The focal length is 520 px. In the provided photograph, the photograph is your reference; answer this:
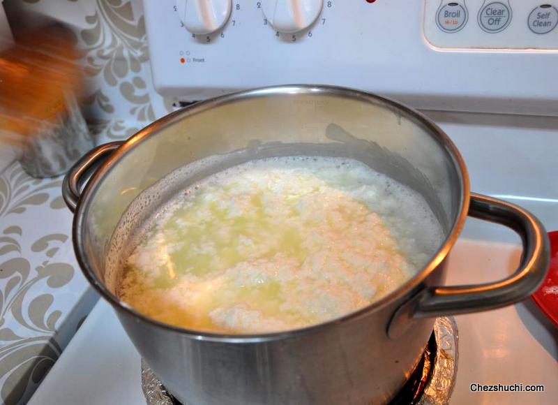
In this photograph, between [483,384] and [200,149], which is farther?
[200,149]

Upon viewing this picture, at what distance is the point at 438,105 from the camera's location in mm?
629

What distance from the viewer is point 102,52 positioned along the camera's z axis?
0.91m

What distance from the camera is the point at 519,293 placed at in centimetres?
35

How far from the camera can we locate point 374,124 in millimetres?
609

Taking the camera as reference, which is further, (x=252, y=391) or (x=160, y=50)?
(x=160, y=50)

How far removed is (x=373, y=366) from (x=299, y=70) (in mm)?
373

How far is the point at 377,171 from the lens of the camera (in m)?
0.69

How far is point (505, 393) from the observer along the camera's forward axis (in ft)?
1.65

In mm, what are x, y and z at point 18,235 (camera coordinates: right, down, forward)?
(-395, 50, 785)

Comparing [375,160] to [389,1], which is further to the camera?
[375,160]

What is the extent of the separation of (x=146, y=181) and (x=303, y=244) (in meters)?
0.21

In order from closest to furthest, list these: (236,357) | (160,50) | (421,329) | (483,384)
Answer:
(236,357), (421,329), (483,384), (160,50)

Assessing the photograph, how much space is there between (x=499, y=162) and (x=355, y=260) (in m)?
0.27

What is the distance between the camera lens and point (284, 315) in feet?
1.65

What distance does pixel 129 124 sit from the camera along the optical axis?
0.99m

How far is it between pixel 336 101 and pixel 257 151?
0.16 metres

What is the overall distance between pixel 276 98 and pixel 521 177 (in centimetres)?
34

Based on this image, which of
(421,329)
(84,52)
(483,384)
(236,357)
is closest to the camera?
(236,357)

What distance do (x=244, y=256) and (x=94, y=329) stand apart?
0.66 feet

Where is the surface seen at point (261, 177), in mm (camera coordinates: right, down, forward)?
(-24, -34, 714)

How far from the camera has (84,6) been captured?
0.87m

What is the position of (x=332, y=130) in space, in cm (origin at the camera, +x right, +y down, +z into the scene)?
(7, -9, 67)
